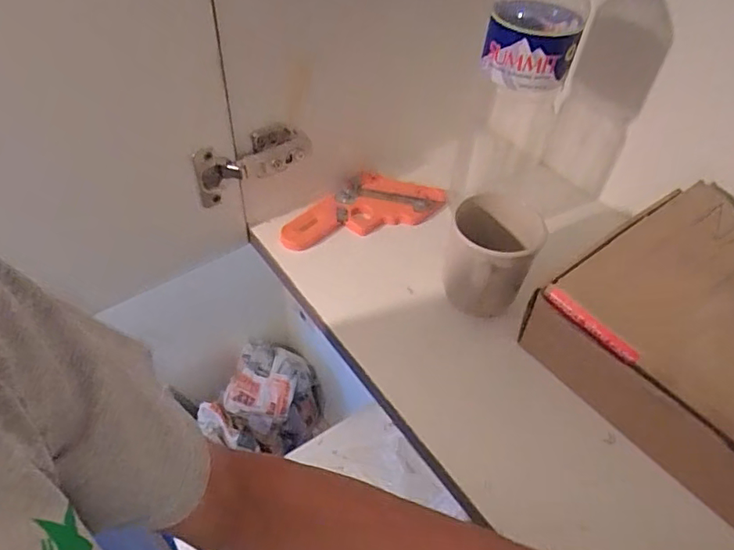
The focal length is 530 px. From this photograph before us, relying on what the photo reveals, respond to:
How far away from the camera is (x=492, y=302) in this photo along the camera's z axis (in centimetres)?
47.0

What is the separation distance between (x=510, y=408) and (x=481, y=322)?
78 mm

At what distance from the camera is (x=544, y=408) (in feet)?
1.44

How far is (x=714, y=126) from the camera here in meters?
0.55

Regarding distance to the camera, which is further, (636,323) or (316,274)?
(316,274)

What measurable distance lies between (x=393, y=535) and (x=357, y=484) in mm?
46

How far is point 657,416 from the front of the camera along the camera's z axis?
1.319 feet

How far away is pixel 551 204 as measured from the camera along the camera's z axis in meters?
0.65

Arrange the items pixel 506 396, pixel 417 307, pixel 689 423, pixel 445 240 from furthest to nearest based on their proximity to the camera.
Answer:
1. pixel 445 240
2. pixel 417 307
3. pixel 506 396
4. pixel 689 423

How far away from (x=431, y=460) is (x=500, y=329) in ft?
0.44

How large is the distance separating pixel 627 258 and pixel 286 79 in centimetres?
31.9

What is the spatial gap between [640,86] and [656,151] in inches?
2.84

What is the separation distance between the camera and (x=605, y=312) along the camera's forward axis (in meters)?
0.41

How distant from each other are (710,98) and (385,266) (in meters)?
0.36

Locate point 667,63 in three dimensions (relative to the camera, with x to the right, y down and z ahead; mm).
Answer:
(288, -204, 524)

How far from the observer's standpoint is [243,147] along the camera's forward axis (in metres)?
0.51

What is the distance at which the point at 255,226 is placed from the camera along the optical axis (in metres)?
0.55

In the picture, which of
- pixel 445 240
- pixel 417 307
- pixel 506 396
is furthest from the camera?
pixel 445 240

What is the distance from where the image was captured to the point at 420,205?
1.920ft

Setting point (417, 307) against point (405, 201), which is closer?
point (417, 307)

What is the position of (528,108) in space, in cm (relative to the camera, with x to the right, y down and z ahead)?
(15.3, -15.9, 51.3)

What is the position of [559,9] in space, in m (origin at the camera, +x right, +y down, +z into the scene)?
(0.167, -0.231, 0.469)

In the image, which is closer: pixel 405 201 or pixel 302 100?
pixel 302 100
